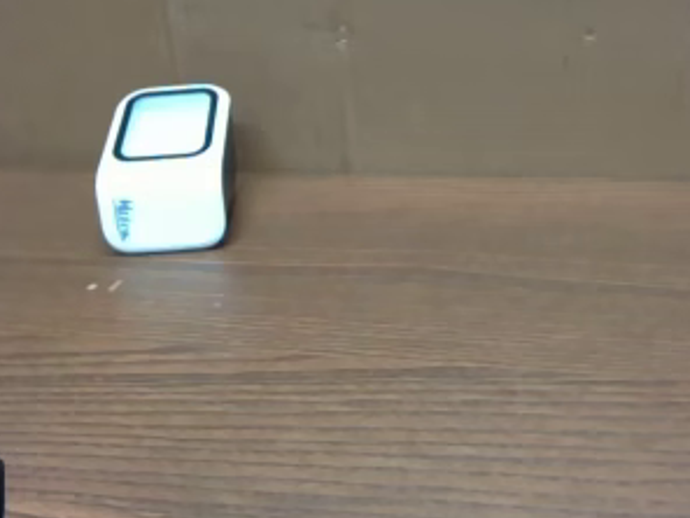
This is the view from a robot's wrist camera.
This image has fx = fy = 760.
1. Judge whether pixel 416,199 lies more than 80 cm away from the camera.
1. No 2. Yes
1.
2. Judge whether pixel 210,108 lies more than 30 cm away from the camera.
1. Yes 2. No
1.
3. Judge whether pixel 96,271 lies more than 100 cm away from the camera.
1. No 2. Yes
1.
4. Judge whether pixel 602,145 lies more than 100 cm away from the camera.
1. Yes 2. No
2.
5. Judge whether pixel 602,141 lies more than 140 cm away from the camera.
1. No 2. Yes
1.
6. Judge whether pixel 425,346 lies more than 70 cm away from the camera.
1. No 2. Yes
1.
